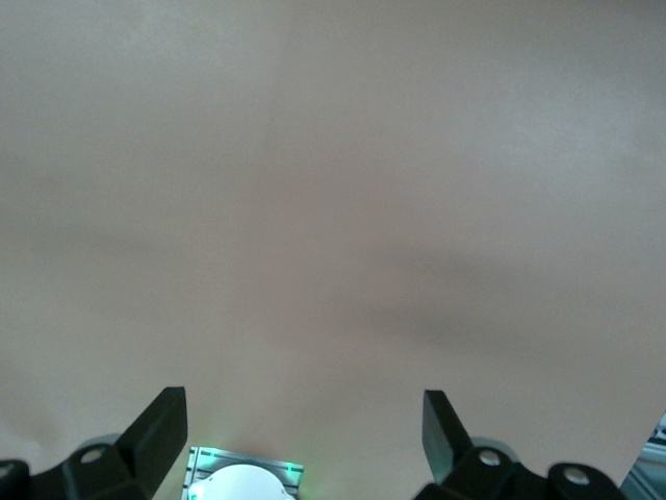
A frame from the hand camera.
Question: hey which is further back, point <157, 472> or point <239, 336>
Answer: Of the pair point <157, 472> and point <239, 336>, the one farther out is point <239, 336>.

Question: What is the true 3D distance from point <239, 336> to point <204, 227> (mm)?
Answer: Point <204, 227> lies at a distance from point <239, 336> of about 176 mm.

Question: Tell me the distance from the viewpoint to point <26, 219>. Report lengths in mm.
Answer: The camera is separated from point <26, 219> by 550 mm.

